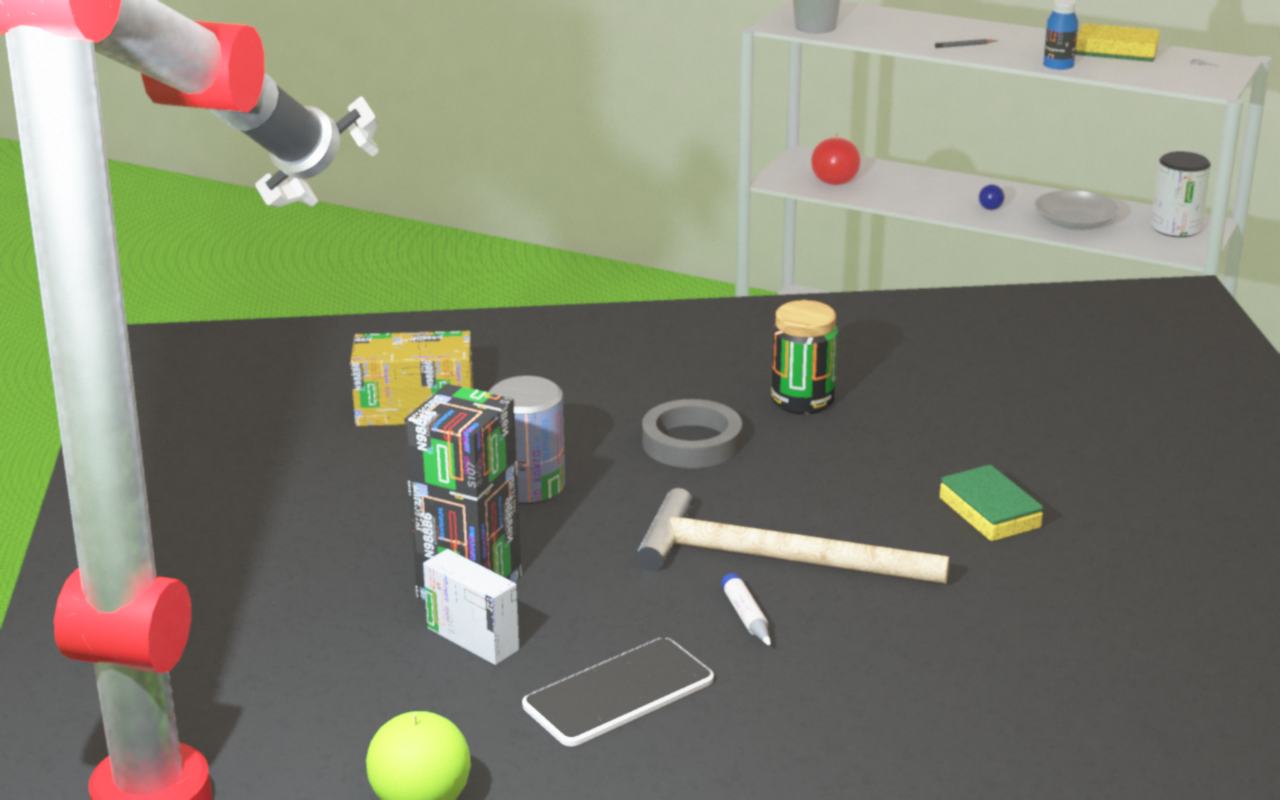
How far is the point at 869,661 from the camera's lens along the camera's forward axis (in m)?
1.757

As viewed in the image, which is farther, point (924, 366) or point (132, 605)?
point (924, 366)

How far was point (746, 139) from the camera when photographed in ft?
10.087

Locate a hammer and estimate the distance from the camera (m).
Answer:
(777,545), 1.887 m

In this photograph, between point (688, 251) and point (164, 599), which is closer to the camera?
point (164, 599)

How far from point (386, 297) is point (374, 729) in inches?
115.40

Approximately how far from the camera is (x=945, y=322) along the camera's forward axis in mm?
2347

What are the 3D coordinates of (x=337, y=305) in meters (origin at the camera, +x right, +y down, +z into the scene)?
(-0.683, -0.213, 4.506)

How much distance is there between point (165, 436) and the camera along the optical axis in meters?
2.119

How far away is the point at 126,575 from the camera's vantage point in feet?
4.788

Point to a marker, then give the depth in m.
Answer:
[746, 606], 1.802 m

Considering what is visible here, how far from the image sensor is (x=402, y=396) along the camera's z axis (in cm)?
212.2

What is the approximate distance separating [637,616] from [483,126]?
303.9 centimetres

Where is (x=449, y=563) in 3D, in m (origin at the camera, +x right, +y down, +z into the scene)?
(-0.169, 0.145, 1.770)

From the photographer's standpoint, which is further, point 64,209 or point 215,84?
point 215,84

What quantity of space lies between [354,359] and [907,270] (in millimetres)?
2453

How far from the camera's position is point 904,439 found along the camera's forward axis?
210.3 cm

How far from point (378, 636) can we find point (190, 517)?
293mm

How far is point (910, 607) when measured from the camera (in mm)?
1830
